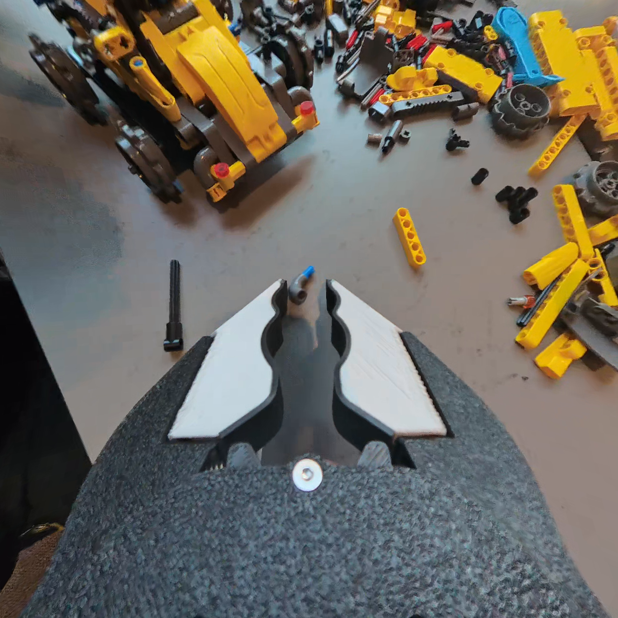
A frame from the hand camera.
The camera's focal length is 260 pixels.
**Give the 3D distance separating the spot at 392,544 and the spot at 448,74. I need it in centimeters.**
27.6

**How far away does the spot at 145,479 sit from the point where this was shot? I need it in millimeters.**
54

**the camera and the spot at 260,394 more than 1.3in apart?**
Yes.

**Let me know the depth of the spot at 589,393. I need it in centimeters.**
15.1

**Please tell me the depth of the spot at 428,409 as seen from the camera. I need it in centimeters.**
6.9

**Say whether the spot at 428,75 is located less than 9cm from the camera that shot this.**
No.

